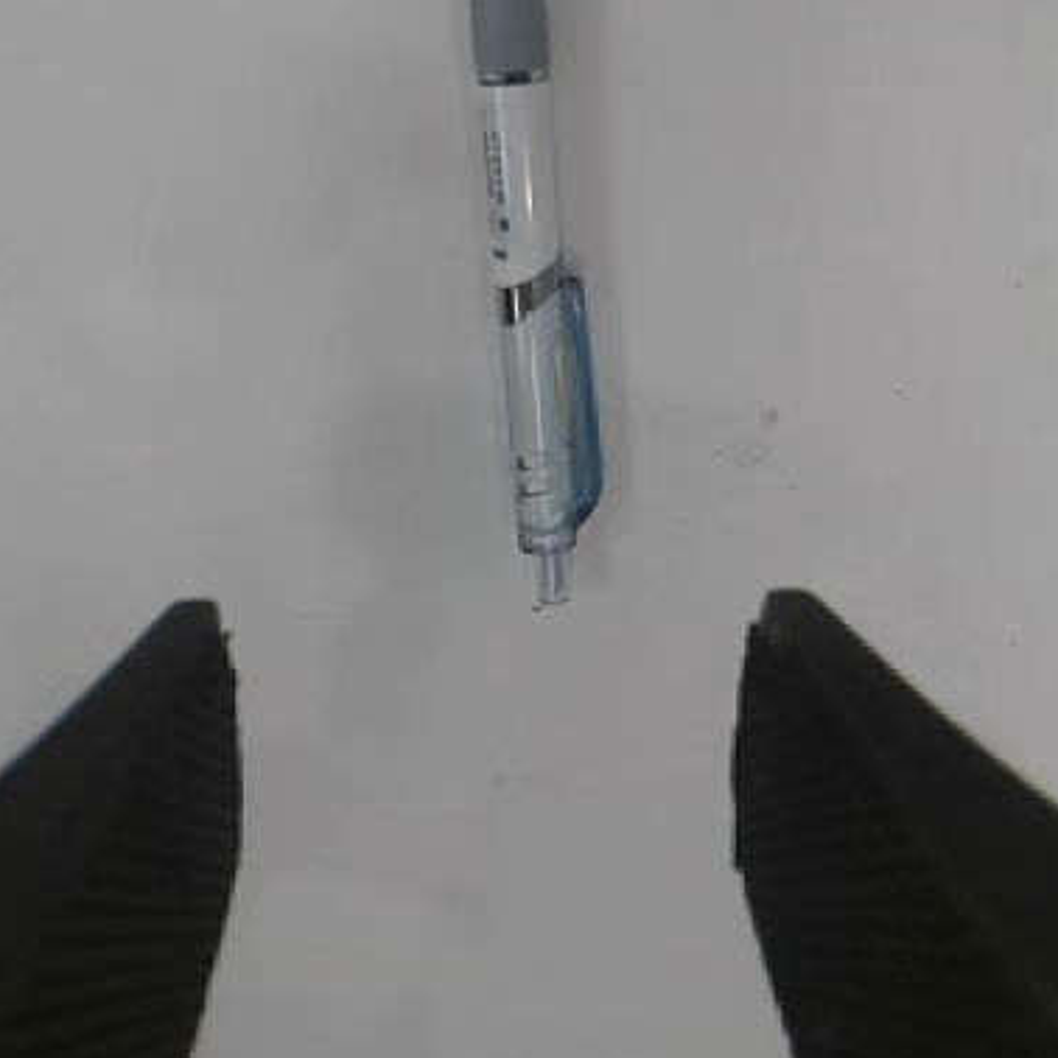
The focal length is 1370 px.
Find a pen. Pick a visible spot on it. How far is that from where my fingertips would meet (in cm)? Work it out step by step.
Where the fingertips would meet: at (480, 635), depth ≈ 12.1 cm
Pen: at (547, 359), depth ≈ 23.4 cm
Ahead = object depth - fingertip depth = 23.4 - 12.1 = 11.3 cm
Right of the fingertips ≈ 1.0 cm
Down from the fingertips ≈ -2.3 cm
Distance = √(ahead² + right² + down²) = √(11.3² + 1.0² + (-2.3)²) = 11.6 cm
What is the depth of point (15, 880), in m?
0.07
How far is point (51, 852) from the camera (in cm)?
7.8
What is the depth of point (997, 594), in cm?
25.1
